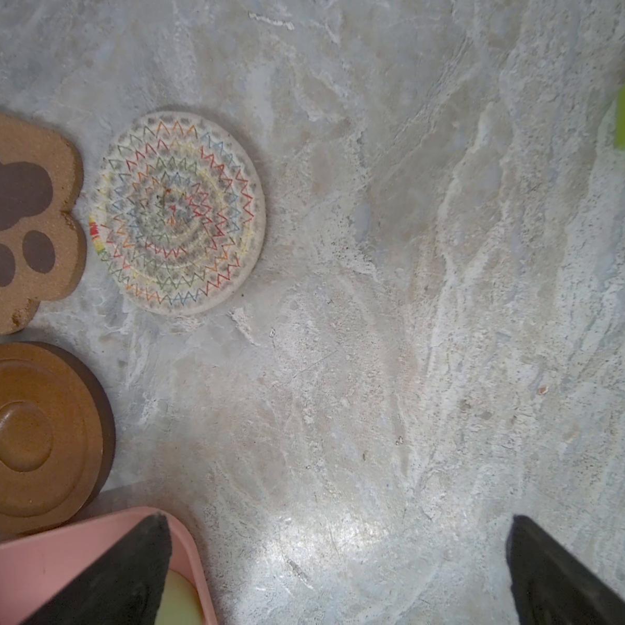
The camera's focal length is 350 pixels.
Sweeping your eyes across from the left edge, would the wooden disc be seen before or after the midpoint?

Before

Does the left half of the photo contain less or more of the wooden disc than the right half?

More

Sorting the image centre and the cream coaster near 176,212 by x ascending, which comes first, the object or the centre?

The object

